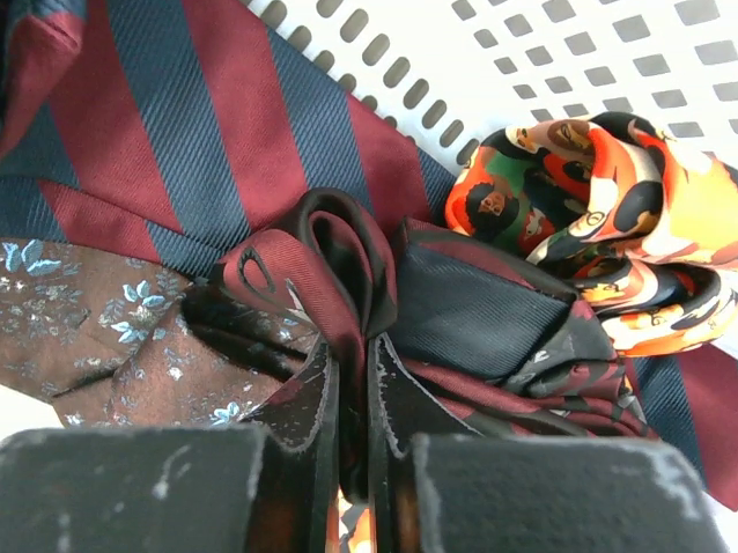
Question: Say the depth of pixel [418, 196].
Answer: I'd say 153 millimeters.

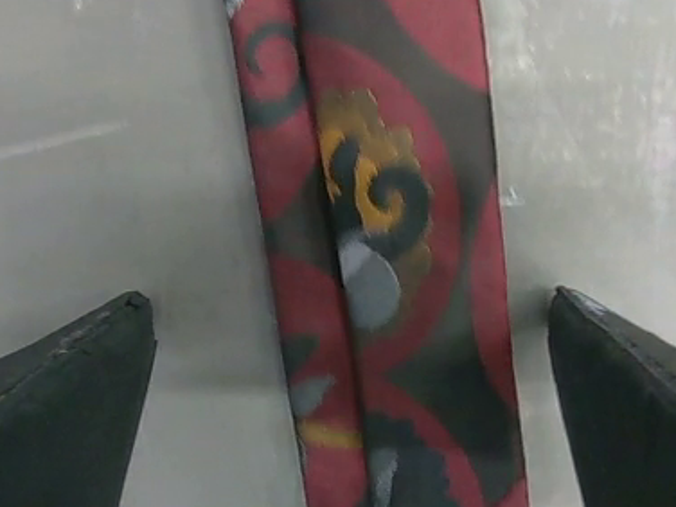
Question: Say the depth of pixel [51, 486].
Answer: I'd say 103 millimeters.

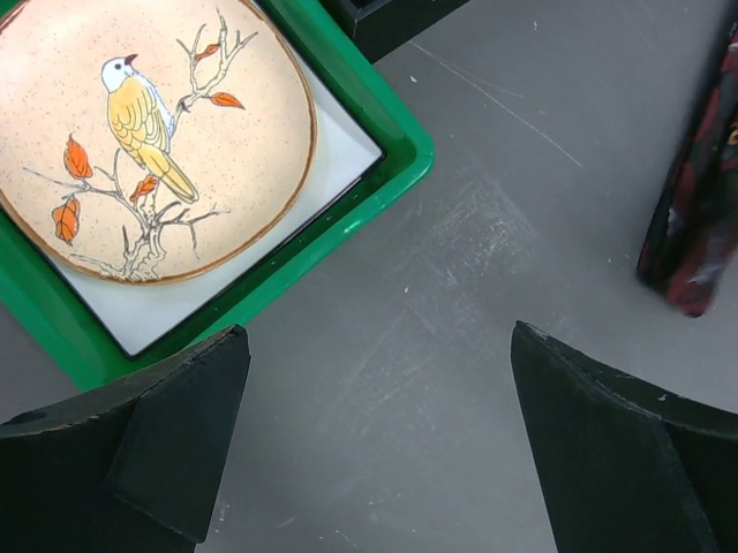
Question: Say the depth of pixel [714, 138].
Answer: I'd say 363 millimeters.

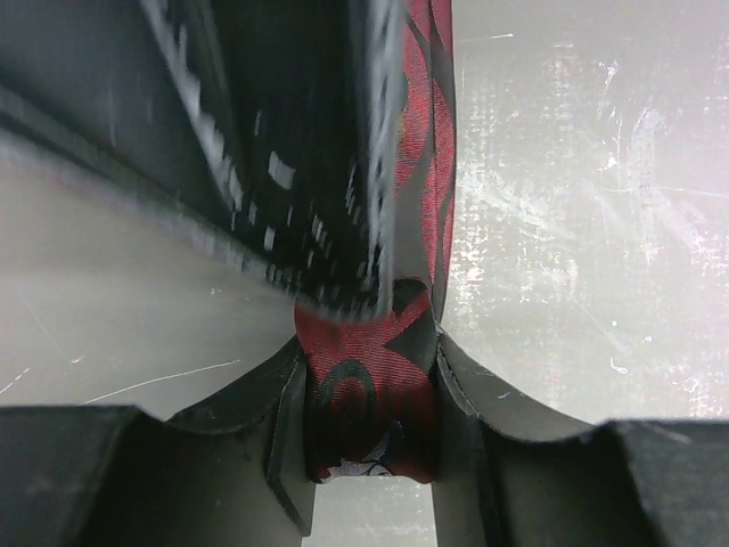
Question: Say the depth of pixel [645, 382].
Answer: I'd say 157 millimeters.

